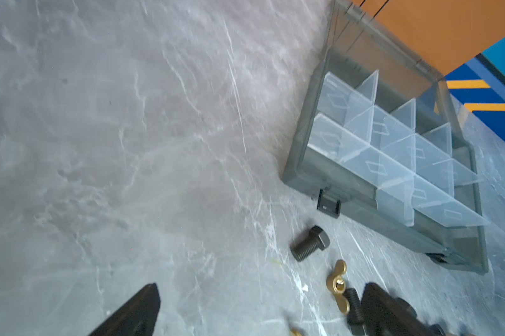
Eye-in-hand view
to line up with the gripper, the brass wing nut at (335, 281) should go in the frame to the left.
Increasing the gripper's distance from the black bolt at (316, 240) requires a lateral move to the left.
